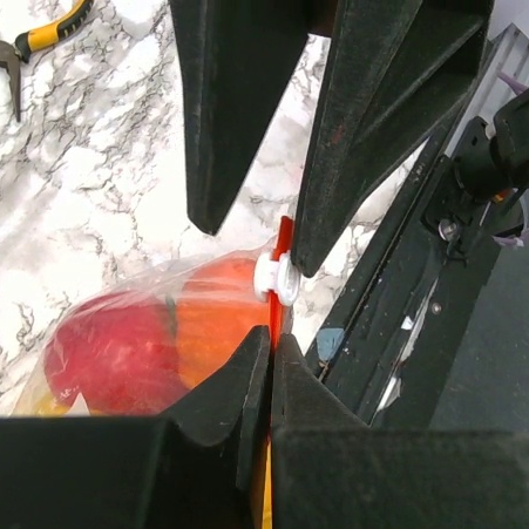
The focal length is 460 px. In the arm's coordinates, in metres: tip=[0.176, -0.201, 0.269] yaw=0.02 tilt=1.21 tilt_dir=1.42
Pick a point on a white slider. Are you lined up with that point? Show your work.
White slider: pixel (285, 272)
Going straight down, the gripper lands at: (156, 395)
Gap right in the image ≈ -0.007 m (as if seen from straight overhead; perspective puts the point's pixel right of the landing spot)
Gap up in the image ≈ 0.014 m
Image right, in the arm's axes = (cos(yaw), sin(yaw)) = (cos(0.02), sin(0.02)) = (1.000, 0.020)
Image up, in the arm's axes = (-sin(yaw), cos(yaw)) = (-0.020, 1.000)
Move = gap right · image right + gap up · image up = -0.007 · (1.000, 0.020) + 0.014 · (-0.020, 1.000) = (-0.007, 0.014) m
Goal = tip + move = (0.176, -0.201) + (-0.007, 0.014) = (0.169, -0.187) m
Distance to move = √((-0.007)² + 0.014²) = 0.016 m
Lined up (within 0.02 m)? 0.016 < 0.02, so yes
